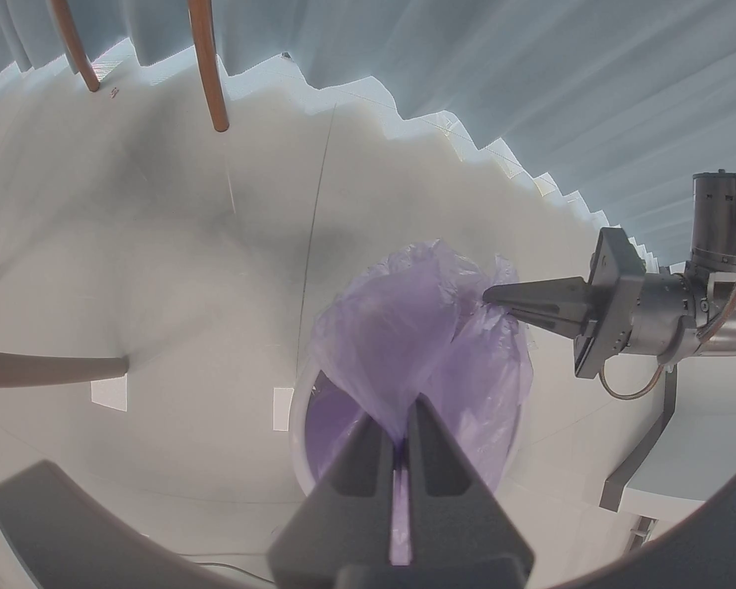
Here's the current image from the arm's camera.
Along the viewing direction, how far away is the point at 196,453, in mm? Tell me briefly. 326 millimetres.
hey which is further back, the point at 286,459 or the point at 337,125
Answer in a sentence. I think the point at 337,125.
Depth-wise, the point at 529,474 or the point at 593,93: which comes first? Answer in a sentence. The point at 593,93 is closer.
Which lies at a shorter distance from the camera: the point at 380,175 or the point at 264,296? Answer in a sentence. The nearer one is the point at 264,296.
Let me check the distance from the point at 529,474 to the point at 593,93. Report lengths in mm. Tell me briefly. Around 920 millimetres.
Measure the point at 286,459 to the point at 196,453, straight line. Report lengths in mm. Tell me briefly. Just about 140 millimetres.
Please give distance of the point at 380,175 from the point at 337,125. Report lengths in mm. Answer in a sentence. I get 137 millimetres.
